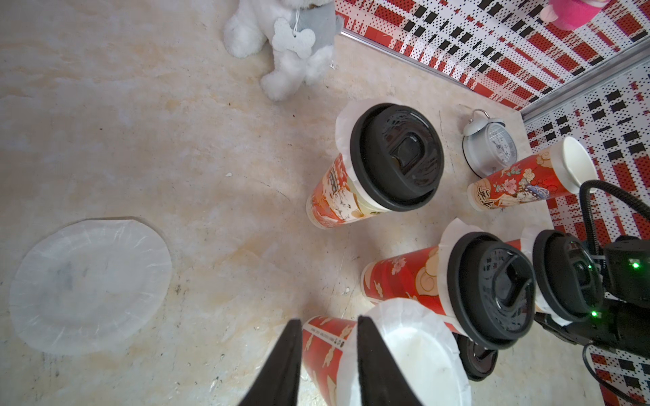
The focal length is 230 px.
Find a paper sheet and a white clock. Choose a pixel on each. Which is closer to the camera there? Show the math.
Paper sheet: pixel (90, 282), depth ≈ 22.3 cm
White clock: pixel (488, 144), depth ≈ 48.8 cm
Depths: 22.3 < 48.8
Closer: paper sheet
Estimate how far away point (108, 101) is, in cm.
27.2
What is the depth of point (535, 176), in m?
0.376
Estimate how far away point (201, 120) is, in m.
0.309
